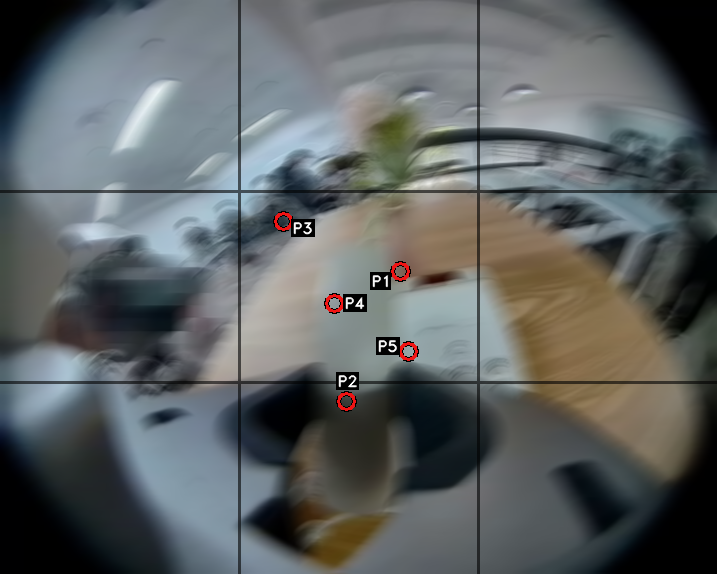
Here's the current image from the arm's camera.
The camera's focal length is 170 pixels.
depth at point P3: 4572 millimetres
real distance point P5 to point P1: 141 millimetres
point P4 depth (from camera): 95 millimetres
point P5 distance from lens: 132 millimetres
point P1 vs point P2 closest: point P2
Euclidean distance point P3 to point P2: 5339 millimetres
